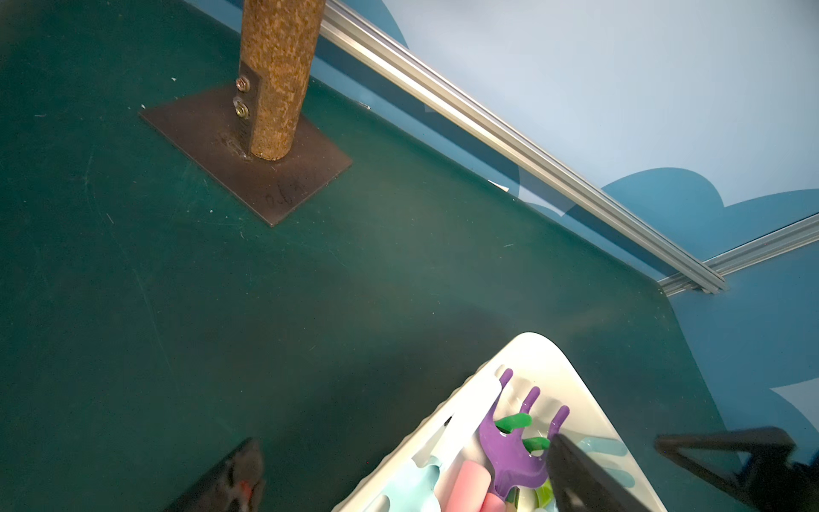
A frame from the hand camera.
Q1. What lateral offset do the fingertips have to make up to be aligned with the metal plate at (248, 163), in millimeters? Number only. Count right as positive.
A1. -148

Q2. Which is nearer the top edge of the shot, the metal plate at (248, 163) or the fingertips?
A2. the metal plate at (248, 163)

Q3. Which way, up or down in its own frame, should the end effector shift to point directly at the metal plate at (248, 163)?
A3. up

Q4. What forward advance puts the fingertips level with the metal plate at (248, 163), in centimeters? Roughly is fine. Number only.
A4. 22

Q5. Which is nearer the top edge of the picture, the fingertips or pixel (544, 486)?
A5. the fingertips

